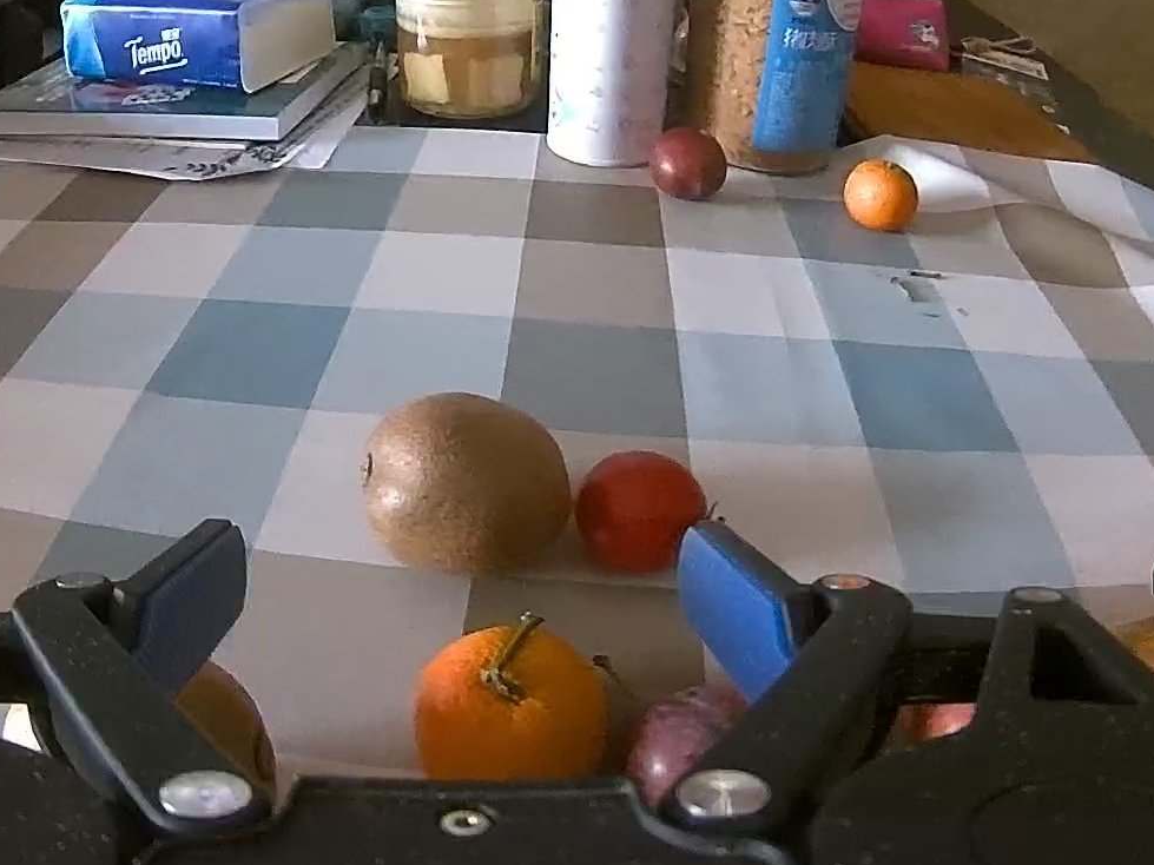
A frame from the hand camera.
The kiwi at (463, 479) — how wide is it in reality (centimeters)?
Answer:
Roughly 5.4 centimeters
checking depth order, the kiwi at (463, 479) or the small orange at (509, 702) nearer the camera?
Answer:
The small orange
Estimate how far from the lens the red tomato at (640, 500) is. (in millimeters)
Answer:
Roughly 226 millimeters
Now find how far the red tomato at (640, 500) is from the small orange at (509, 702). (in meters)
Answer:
Roughly 0.074 meters
